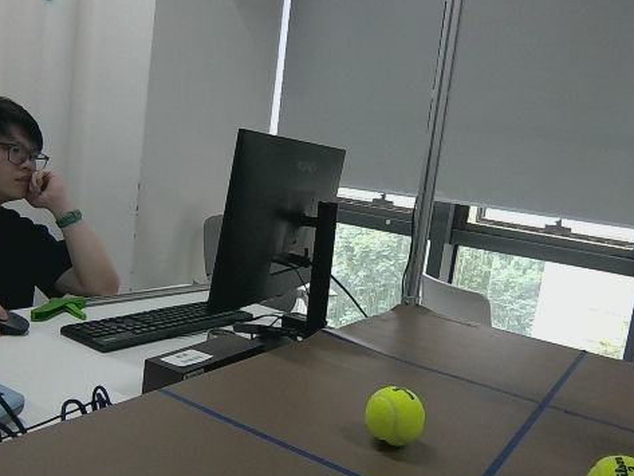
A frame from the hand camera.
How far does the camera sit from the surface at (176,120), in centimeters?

About 247.9 centimeters

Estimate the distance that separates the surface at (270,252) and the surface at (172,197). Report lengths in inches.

About 56.0 inches

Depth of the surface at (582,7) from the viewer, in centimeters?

About 246.8 centimeters

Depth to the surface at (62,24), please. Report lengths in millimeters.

About 2421 millimeters

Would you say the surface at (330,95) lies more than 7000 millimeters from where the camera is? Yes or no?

No

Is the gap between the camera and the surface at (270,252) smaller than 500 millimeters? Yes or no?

No

